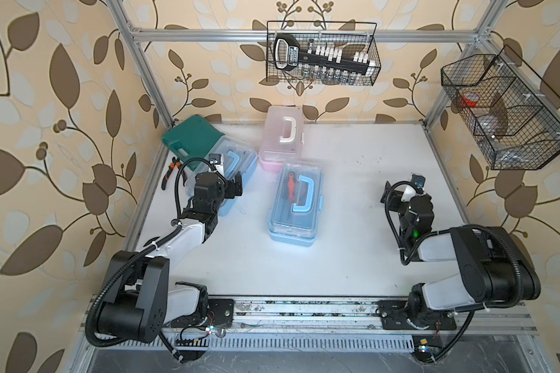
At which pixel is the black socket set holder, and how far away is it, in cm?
(315, 62), 87.2 cm
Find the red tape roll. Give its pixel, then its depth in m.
(469, 99), 0.823 m
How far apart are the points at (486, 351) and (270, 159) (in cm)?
80.7
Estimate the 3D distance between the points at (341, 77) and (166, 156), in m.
0.76
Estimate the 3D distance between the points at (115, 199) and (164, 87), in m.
0.48
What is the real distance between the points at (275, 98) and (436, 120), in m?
0.73
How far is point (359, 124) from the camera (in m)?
1.23
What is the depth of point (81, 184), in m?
0.74
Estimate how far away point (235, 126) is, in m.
1.22
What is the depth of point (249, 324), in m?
0.74
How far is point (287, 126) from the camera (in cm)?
105.1
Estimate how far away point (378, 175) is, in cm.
106.0
